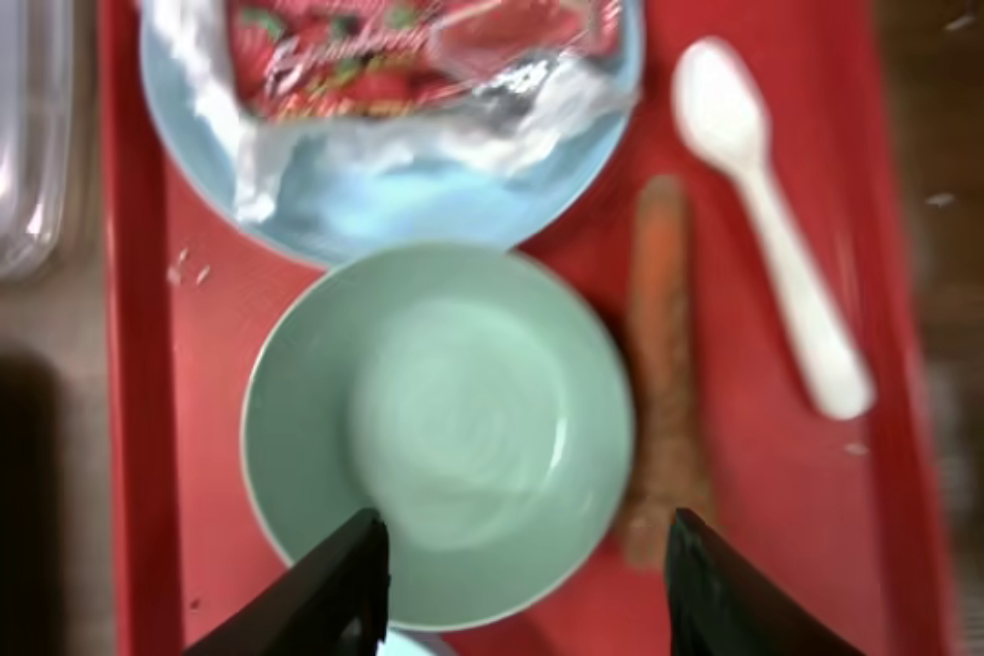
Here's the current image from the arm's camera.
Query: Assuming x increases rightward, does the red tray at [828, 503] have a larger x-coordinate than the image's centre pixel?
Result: yes
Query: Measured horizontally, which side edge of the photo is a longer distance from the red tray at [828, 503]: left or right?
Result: left
